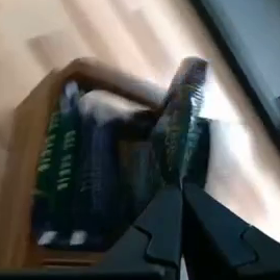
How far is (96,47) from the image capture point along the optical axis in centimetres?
24.0

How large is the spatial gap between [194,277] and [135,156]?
5.9cm

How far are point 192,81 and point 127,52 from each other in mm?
141

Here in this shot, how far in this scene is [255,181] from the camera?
1.010 ft

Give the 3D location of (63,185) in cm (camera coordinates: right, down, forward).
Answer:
(-2.8, 1.7, 12.3)

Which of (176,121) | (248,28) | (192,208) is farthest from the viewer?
(248,28)

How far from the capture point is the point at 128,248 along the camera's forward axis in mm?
64

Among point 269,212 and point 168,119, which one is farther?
point 269,212

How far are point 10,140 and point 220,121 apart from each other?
0.611 feet

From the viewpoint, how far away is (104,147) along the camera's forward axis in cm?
13.3

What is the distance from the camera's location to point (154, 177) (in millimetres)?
119

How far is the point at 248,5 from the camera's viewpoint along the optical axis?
7.079 ft

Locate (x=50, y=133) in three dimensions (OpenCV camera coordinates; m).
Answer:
(-0.034, -0.002, 0.130)

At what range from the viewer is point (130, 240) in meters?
0.067

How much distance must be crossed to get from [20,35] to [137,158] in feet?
0.409

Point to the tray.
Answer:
(17, 200)

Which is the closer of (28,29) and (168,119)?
(168,119)

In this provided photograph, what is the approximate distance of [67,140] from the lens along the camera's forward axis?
0.426 ft
